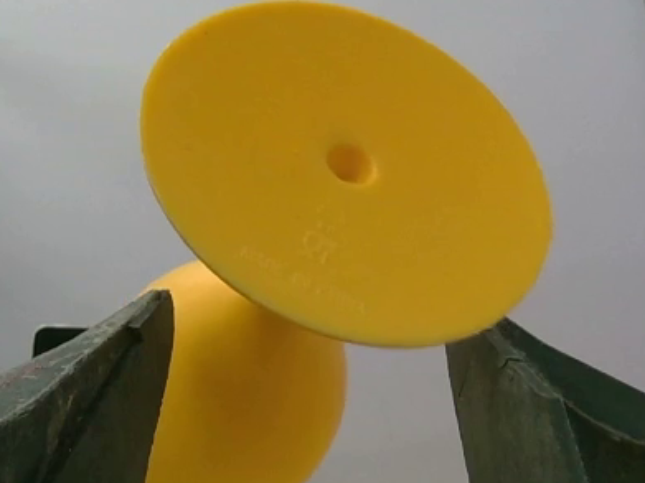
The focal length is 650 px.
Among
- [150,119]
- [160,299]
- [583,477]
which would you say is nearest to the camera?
[583,477]

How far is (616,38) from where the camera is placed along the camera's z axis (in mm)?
829

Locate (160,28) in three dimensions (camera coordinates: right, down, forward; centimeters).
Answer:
(-20.5, -27.0, 81.1)

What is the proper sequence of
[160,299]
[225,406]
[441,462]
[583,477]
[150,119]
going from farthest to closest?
1. [441,462]
2. [225,406]
3. [160,299]
4. [150,119]
5. [583,477]

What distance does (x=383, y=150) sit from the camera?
0.375 ft

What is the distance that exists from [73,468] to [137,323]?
0.117 ft

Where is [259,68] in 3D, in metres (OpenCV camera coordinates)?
(-0.011, -0.031, 0.115)

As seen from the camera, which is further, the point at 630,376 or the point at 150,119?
the point at 630,376

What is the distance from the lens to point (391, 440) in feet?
2.593

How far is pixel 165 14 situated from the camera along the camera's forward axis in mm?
813

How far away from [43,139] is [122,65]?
135mm

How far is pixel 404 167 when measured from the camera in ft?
0.372

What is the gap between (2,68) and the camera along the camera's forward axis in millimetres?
803

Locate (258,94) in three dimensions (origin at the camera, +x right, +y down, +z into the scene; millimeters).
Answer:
(-11, -26, 112)

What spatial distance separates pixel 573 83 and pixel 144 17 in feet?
1.826

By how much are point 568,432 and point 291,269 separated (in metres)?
0.043

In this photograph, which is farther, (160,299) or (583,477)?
(160,299)

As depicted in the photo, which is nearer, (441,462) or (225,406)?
(225,406)

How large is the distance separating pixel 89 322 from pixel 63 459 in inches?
29.31

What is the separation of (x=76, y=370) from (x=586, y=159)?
0.822m

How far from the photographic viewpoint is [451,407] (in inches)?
31.35

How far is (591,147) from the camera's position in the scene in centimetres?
82.0

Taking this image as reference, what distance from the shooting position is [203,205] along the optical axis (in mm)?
98
